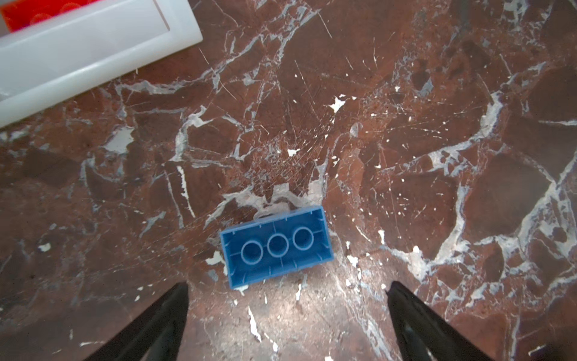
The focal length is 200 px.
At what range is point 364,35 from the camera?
6.37 inches

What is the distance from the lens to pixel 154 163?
0.458ft

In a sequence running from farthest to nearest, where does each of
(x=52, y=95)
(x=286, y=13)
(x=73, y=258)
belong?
1. (x=286, y=13)
2. (x=73, y=258)
3. (x=52, y=95)

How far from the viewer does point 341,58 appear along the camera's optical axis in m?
0.159

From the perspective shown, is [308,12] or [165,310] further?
[308,12]

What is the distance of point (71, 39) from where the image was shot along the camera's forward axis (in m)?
0.100

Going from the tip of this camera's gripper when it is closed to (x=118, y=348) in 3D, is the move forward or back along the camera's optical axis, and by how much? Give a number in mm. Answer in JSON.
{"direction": "back", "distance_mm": 34}

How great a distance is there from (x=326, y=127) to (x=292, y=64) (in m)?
0.052

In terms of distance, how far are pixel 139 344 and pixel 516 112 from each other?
285 millimetres

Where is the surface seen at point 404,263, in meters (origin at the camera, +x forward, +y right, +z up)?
(0.153, 0.089, -0.060)

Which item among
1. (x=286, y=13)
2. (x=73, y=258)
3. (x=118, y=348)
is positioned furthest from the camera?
(x=286, y=13)

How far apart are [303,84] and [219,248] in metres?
0.128

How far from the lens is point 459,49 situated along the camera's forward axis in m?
0.170

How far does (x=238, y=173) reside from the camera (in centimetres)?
14.5

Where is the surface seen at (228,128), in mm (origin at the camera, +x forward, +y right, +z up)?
(146, -43, 35)

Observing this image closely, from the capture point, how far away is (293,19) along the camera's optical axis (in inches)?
6.16

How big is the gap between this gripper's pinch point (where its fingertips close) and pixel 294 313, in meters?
0.061

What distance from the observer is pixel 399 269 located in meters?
0.152

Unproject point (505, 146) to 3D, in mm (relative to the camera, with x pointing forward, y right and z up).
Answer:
(169, 182, 26)

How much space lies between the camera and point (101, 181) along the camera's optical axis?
0.136 metres

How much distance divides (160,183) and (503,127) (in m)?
0.275

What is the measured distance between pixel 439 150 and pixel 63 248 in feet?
0.909

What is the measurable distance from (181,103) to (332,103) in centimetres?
11.2

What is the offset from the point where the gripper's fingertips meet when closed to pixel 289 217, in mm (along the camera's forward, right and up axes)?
(37, 2, 28)

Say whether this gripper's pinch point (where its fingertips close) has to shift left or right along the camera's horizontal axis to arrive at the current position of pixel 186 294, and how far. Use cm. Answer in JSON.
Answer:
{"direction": "left", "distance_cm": 4.6}

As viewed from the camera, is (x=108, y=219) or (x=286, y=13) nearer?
(x=108, y=219)
